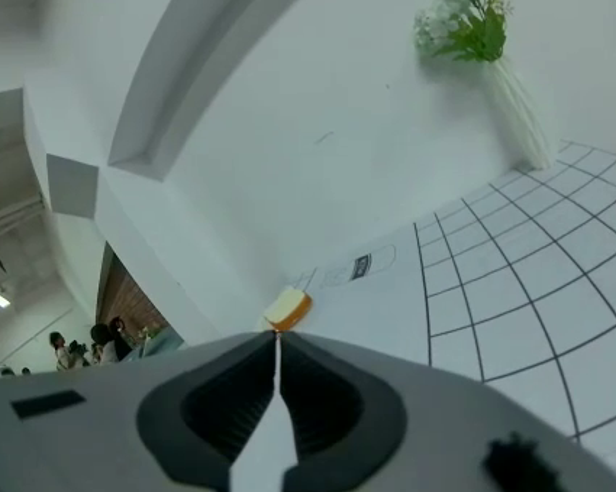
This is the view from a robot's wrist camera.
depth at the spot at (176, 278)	26in
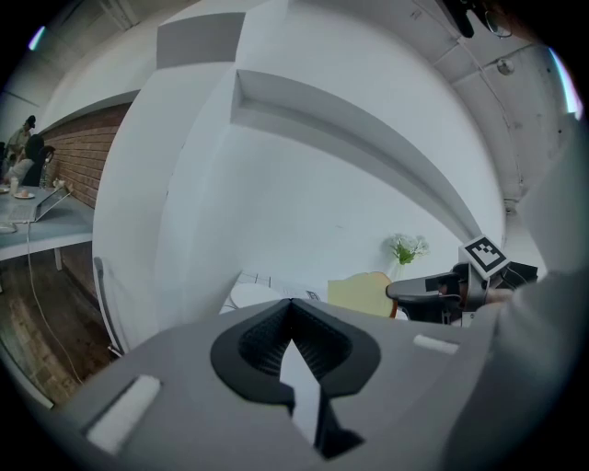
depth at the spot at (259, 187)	20in
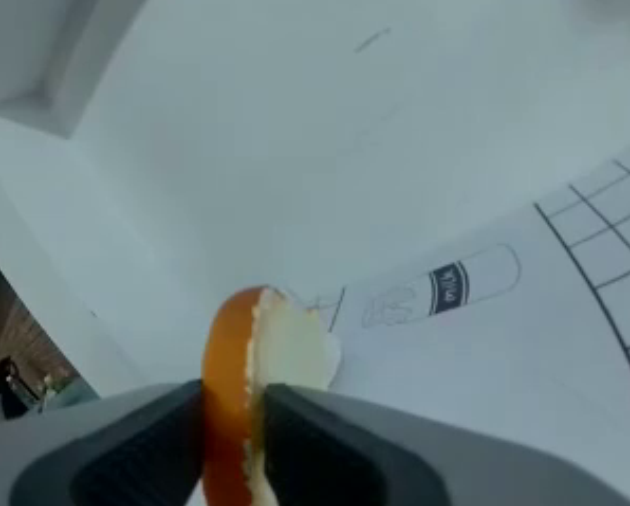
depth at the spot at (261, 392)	4in
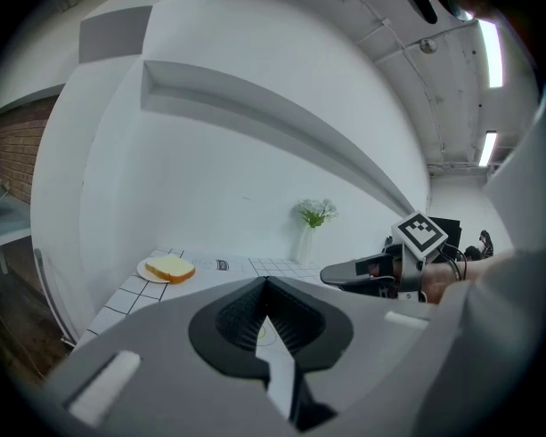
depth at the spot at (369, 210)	43in
